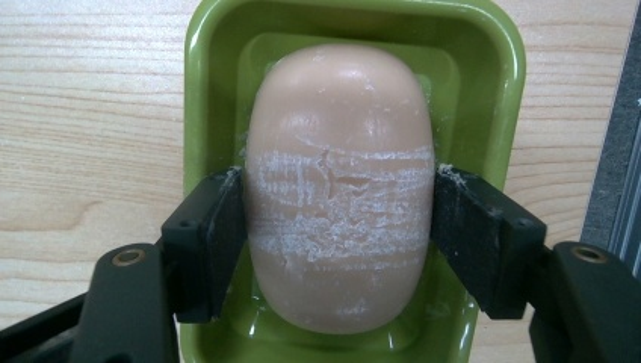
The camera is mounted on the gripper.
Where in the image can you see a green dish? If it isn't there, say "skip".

column 212, row 74

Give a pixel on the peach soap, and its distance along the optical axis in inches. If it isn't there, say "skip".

column 337, row 188, 3 in

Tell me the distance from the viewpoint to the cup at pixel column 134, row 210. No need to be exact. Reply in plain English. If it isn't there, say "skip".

skip

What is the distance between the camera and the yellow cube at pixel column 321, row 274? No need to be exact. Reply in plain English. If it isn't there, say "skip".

skip

